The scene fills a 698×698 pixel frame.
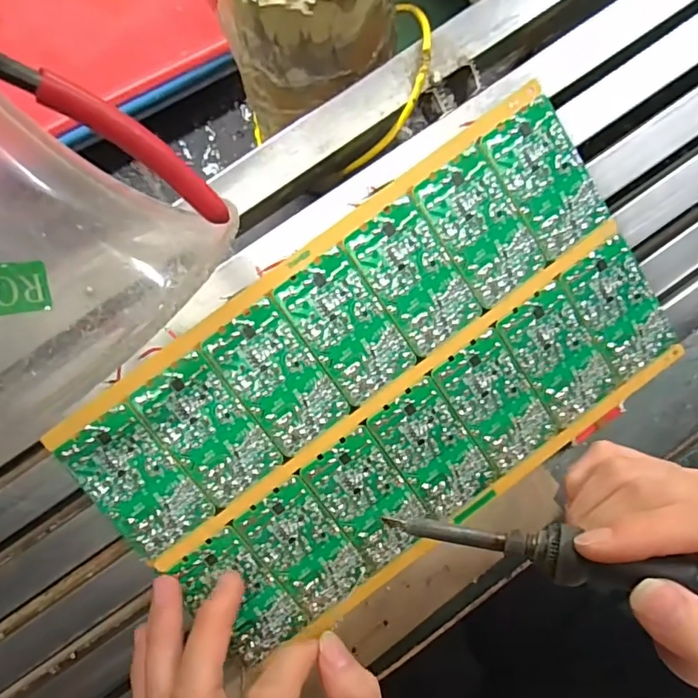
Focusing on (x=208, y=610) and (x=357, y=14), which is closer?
(x=208, y=610)

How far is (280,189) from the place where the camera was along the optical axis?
1.008 feet

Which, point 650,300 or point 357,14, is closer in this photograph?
point 650,300

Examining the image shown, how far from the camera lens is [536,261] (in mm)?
250

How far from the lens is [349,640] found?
31.8cm

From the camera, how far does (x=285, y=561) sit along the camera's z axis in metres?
0.23

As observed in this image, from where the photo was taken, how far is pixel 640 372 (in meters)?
0.26

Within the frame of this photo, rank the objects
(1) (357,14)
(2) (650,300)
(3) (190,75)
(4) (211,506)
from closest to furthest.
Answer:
(4) (211,506)
(2) (650,300)
(1) (357,14)
(3) (190,75)

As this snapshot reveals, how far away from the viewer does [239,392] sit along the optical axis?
0.23m

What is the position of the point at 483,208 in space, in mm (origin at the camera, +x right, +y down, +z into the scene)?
(61, -60, 247)

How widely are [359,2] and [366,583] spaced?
0.29 m

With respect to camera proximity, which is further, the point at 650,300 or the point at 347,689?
the point at 650,300

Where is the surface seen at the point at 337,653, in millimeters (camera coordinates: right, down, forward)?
(-5, 136, 214)

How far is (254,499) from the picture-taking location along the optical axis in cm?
23.0

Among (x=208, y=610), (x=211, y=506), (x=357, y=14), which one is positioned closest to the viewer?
(x=208, y=610)

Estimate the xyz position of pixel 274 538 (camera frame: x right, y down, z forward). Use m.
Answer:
(-0.034, 0.089, 0.231)

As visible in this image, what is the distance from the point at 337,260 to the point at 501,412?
0.10 metres

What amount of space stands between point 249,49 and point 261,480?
0.24 meters

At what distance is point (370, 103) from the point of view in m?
0.31

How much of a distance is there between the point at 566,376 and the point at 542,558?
3.77 inches

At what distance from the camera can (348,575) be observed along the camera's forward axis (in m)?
0.24

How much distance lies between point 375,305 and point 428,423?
0.06 metres

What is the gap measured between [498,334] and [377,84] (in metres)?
0.16
